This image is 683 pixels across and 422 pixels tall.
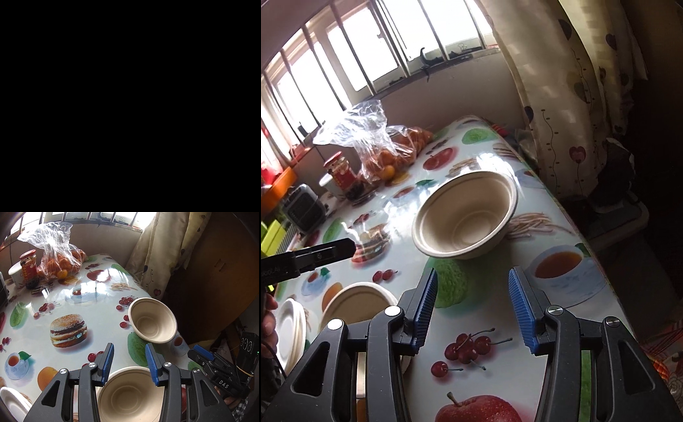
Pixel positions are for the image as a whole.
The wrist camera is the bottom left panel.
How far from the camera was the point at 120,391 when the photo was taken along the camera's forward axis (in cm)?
15.4

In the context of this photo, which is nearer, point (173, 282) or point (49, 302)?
point (49, 302)

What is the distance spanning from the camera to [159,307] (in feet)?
0.89

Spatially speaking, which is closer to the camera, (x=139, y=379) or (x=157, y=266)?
(x=139, y=379)

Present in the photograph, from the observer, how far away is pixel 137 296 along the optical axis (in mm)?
327

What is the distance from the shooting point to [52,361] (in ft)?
0.48

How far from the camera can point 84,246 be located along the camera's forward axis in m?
0.40

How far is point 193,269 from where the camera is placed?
656 mm

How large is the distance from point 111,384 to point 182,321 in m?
0.93

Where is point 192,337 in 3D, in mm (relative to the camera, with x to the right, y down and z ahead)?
(626, 168, 823)

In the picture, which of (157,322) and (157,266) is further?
(157,266)

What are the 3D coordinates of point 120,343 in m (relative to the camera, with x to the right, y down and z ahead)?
(-0.020, 0.053, 0.226)

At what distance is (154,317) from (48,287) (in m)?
0.37

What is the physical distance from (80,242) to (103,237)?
0.14 meters

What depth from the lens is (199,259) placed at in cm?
57.2

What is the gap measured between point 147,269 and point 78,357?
48.3 cm

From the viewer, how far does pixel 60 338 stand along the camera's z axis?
0.594ft
